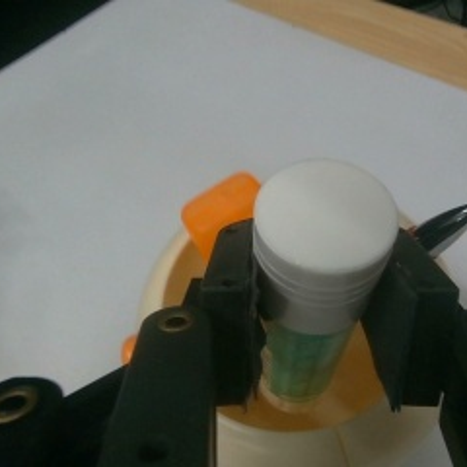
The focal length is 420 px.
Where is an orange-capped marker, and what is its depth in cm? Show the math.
Position in the image: (220, 207)
Opposite edges: (191, 238), (252, 177)
Size in the image = √((252 - 191)² + (238 - 177)²) = 86 px
Physical size ≈ 2.6 cm
Distance from the camera = focal length × physical size / size in the image = 420 × 2.6 / 86 = 12.7 cm
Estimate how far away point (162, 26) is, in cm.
40.0
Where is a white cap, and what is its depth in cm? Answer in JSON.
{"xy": [353, 218], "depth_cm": 7.6}
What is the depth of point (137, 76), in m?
0.361
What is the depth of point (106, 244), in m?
0.269
